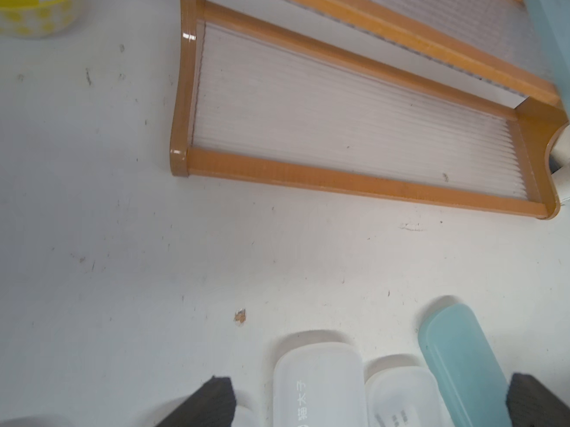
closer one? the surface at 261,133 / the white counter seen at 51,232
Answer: the white counter seen at 51,232
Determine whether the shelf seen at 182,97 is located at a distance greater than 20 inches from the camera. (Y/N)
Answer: N
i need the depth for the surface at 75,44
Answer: 12.2 inches
